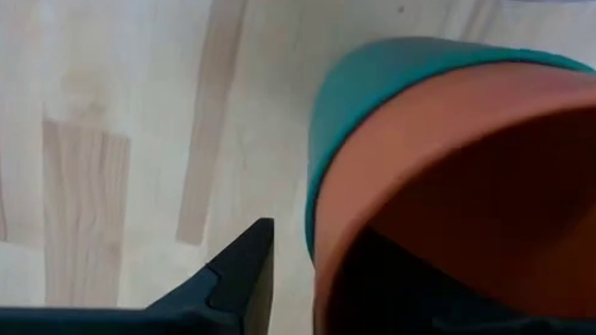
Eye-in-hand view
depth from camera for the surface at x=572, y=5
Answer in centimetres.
18.2 centimetres
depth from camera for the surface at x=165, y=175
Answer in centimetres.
20.5 centimetres
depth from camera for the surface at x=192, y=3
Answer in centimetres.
17.2 centimetres
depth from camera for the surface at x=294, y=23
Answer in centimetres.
17.8 centimetres
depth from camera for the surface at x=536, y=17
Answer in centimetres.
18.4 centimetres
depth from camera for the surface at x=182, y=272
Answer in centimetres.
23.2 centimetres
